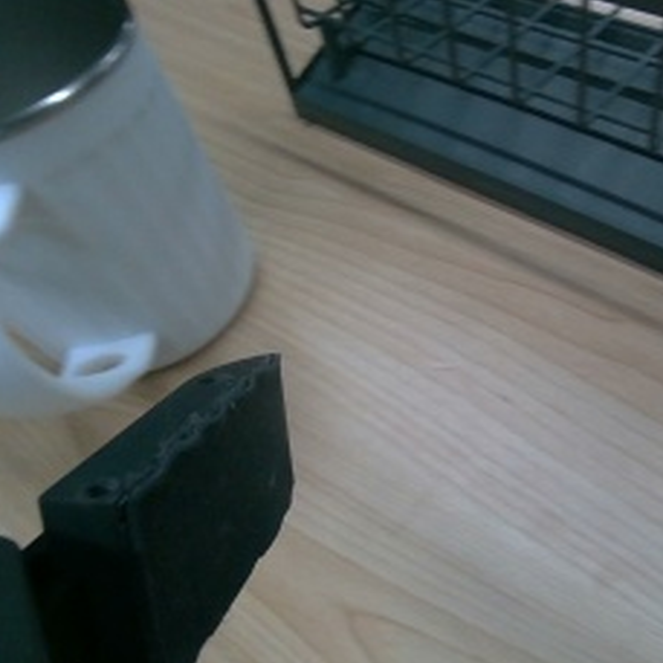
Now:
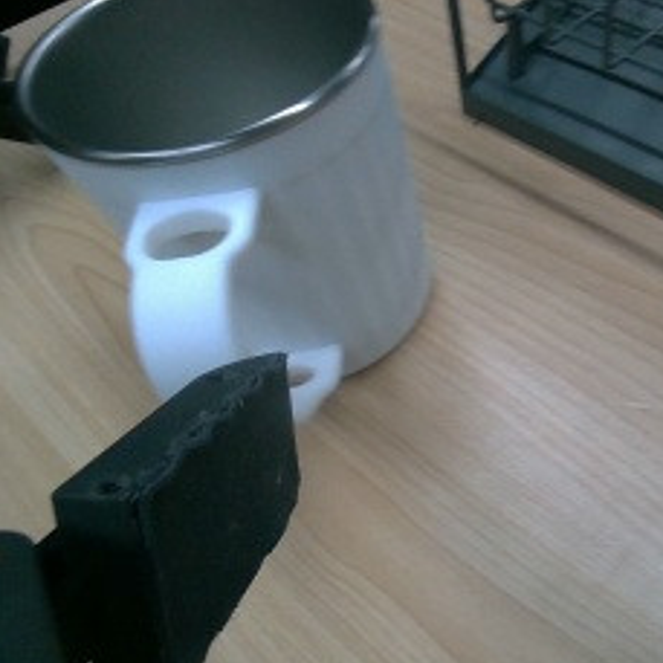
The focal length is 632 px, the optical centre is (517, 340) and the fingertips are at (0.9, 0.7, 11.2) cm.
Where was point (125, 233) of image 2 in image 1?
out of view
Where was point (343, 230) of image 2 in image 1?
[125, 220]
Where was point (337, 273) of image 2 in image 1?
[129, 262]
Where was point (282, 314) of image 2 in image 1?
[76, 304]
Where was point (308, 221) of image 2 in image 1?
[81, 213]
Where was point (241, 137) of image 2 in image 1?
out of view
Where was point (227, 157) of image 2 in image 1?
out of view
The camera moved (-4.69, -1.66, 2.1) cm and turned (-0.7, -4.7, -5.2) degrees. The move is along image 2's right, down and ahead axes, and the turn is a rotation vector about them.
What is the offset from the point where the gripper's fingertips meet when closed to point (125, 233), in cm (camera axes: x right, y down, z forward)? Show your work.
Same point in image 1: out of view, so can't triangulate
Estimated depth ≈ 14.8 cm
Right of the camera ≈ -9.3 cm
Down from the camera ≈ -2.6 cm
Offset = (right, down, depth) - fingertips = (-9.3, -2.6, 14.8) - (0.9, 0.7, 11.2) = (-10.2, -3.3, 3.6) cm
Would the fingertips close on that exact spot? no
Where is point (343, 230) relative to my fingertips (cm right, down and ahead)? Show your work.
Same point in image 1: (125, 220)
Lens distortion: small
With the camera's turn undone = (125, 220) rotated by (0.7, 4.7, 5.2) degrees = (205, 186)
Disparity in x = 205 - 343 = -138 px
Pixels from centre = 205 - 517 = -312 px
Depth = (focal length × move right - pixels from centre × move ahead) / disparity = (632 × (-4.69) - (-312) × 2.1) / (-138) = (-2964.08 - (-655.2)) / (-138) = -2308.88 / (-138) = 16.7 cm
Right of the camera = (x - centre x) × depth / focal length = (343 - 517) × 16.7 / 632 = -4.6 cm
Down from the camera = (y - centre y) × depth / focal length = (230 - 340) × 16.7 / 632 = -2.9 cm
Offset = (right, down, depth) - fingertips = (-4.6, -2.9, 16.7) - (0.9, 0.7, 11.2) = (-5.5, -3.6, 5.5) cm
Would the fingertips close on that exact spot? no
